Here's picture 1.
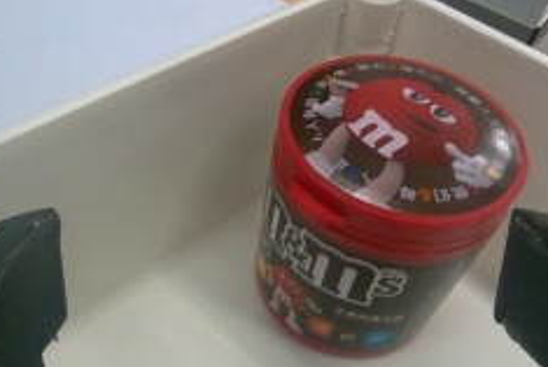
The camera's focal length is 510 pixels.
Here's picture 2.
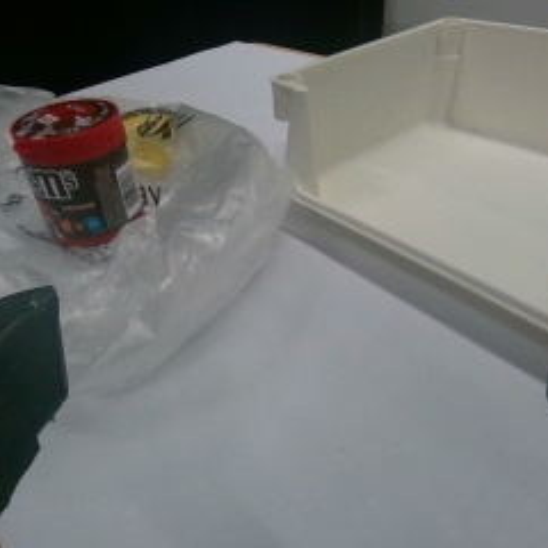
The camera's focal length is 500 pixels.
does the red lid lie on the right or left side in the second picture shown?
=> left
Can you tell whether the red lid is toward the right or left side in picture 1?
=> right
